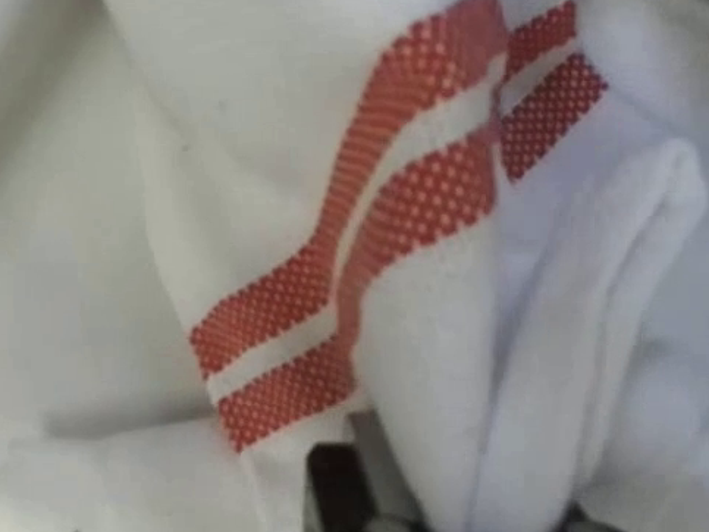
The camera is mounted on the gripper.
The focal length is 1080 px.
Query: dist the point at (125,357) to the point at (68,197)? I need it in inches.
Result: 1.3 inches
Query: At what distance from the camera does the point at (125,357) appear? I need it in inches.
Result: 8.0 inches
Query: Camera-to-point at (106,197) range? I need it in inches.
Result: 7.9 inches
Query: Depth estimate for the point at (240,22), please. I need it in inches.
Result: 5.8 inches
